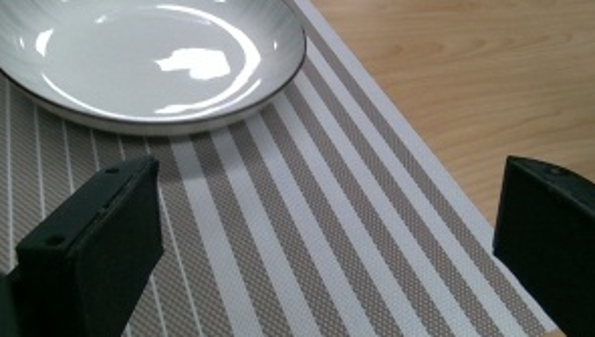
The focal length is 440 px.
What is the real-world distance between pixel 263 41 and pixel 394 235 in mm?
160

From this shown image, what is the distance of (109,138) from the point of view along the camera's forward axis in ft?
0.741

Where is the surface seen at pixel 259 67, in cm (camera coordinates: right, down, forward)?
(-2.5, -6.6, 28.6)

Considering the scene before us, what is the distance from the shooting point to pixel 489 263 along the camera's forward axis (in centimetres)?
22.3

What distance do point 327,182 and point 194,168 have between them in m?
0.071

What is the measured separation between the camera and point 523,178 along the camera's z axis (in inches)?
3.54

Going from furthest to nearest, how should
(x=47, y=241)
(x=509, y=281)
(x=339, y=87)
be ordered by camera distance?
1. (x=339, y=87)
2. (x=509, y=281)
3. (x=47, y=241)

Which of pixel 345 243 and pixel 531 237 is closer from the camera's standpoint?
pixel 531 237

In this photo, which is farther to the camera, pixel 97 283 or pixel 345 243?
pixel 345 243

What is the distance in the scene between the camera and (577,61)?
15.64 inches

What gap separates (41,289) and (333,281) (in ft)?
0.489

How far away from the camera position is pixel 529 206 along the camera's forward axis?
0.088 m

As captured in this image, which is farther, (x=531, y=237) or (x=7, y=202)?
(x=7, y=202)

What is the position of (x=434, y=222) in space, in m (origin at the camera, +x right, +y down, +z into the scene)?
(0.072, 0.029, 0.234)

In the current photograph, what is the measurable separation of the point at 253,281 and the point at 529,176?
0.130 m

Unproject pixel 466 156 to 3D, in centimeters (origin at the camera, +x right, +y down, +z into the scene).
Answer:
(10.6, -0.8, 27.6)

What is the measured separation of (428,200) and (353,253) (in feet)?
0.198

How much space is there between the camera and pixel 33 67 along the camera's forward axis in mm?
233

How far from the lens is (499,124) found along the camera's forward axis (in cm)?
30.7

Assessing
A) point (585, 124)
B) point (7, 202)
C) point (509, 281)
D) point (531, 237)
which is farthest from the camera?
point (585, 124)

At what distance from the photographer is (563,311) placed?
80 millimetres

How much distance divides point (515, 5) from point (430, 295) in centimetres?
38.0

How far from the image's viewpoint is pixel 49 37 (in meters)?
0.253
